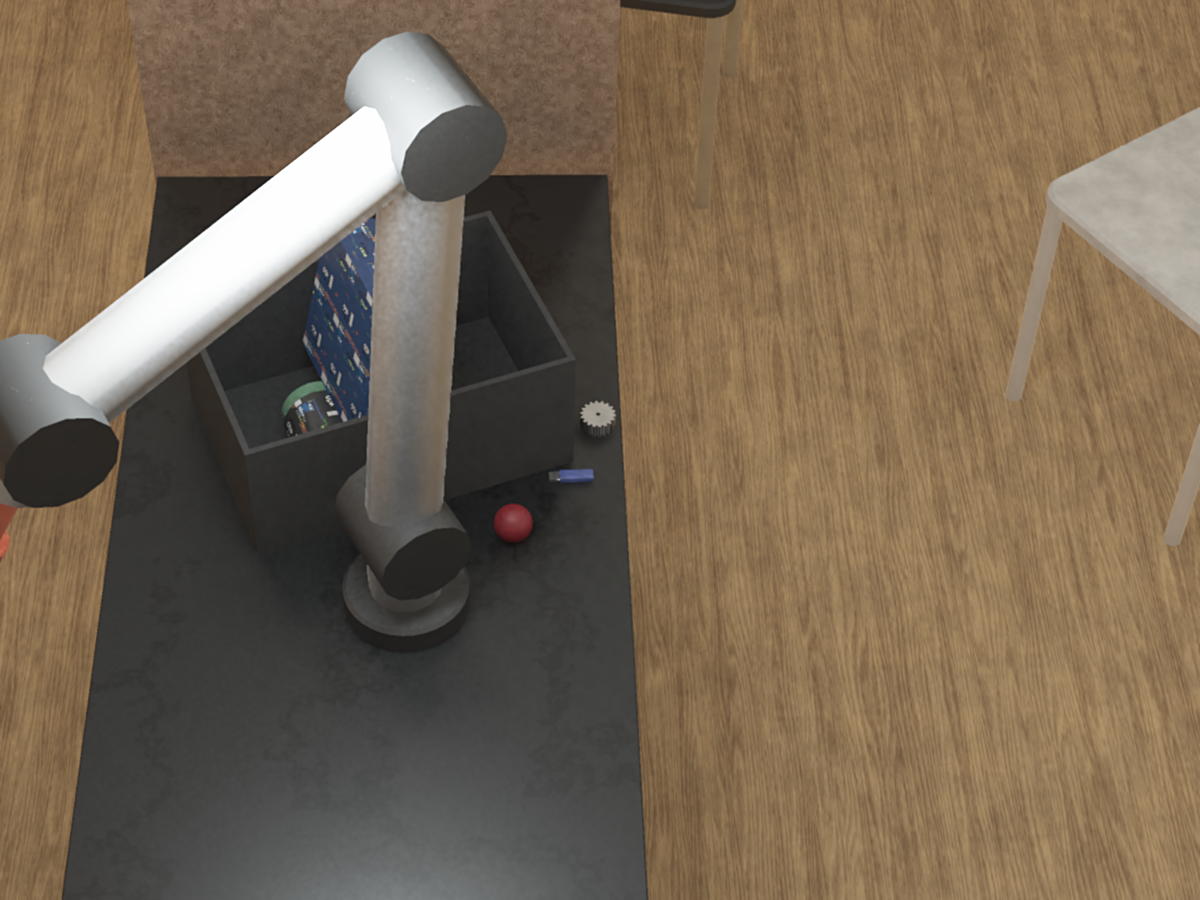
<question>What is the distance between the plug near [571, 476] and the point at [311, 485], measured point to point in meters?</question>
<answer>0.31 m</answer>
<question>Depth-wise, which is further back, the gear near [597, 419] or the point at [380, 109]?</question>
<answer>the gear near [597, 419]</answer>
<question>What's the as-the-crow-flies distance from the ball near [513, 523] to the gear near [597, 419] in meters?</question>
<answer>0.20 m</answer>
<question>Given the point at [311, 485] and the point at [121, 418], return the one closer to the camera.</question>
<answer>the point at [311, 485]</answer>
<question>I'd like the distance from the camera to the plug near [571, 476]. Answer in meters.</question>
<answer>2.70 m</answer>
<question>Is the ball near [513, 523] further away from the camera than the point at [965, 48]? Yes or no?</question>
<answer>no</answer>
